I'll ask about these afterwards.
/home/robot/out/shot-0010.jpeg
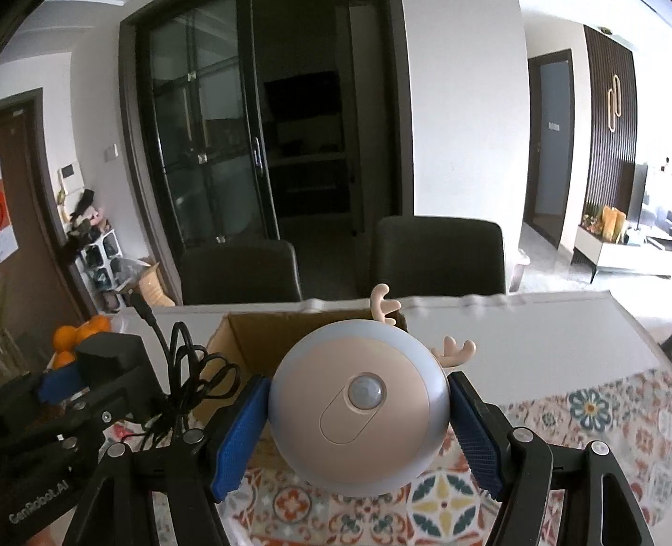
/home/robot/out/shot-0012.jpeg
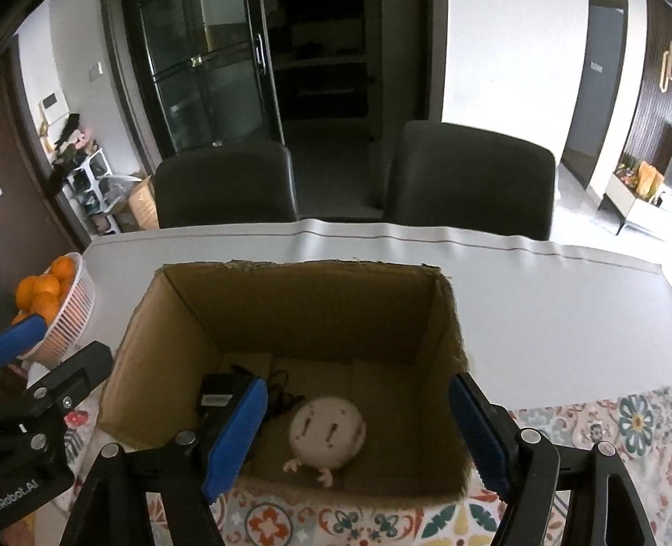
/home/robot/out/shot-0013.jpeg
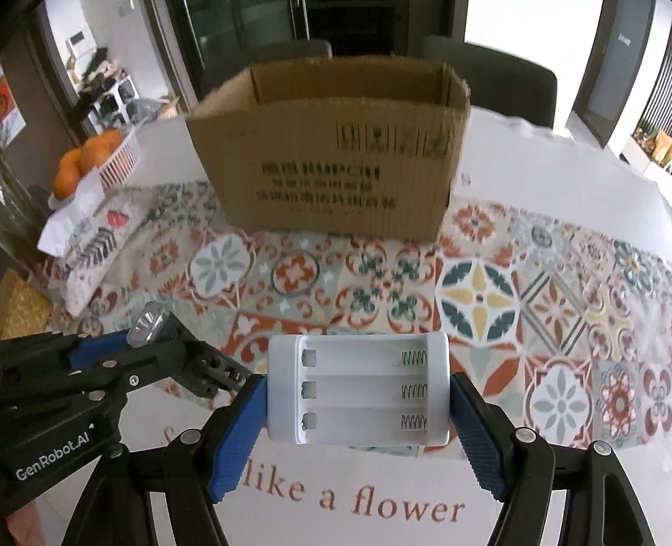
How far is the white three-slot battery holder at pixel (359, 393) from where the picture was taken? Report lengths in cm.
11.1 centimeters

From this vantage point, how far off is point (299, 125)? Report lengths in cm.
20.0 centimeters

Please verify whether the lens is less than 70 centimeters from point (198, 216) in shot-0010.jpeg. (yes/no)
no

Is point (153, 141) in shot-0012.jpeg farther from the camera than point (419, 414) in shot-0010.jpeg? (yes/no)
yes

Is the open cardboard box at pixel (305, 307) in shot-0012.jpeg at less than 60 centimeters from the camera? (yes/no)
yes

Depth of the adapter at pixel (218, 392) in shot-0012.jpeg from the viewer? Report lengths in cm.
25.6 centimeters

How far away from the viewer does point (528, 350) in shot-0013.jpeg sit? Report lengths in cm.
22.2 centimeters

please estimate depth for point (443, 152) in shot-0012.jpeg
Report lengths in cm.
55.0 centimeters

